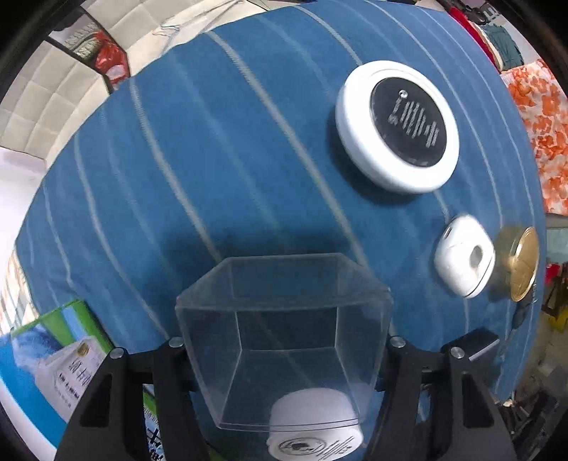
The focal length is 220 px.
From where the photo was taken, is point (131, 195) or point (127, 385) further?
point (131, 195)

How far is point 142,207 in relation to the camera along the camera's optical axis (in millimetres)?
134

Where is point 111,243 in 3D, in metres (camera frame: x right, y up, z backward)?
(-0.140, -0.001, -0.135)

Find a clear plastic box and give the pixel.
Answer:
[284, 340]

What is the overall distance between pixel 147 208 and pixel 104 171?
2.38 inches

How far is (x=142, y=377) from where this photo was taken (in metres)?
0.061

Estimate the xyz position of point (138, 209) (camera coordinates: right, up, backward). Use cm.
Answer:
(-10.8, 2.4, -13.3)

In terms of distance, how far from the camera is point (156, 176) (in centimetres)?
13.1

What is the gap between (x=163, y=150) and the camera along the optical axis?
0.422 ft

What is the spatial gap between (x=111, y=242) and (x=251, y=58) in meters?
0.182

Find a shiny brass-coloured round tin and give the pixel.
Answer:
(520, 264)

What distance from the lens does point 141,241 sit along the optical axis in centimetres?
13.7

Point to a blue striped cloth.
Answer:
(220, 170)

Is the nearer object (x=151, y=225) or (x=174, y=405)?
(x=174, y=405)

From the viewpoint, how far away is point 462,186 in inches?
5.53

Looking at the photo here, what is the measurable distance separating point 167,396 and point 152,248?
0.384ft

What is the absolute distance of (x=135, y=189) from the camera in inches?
5.16

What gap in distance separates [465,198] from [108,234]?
30.8 cm

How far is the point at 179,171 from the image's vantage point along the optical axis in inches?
5.19
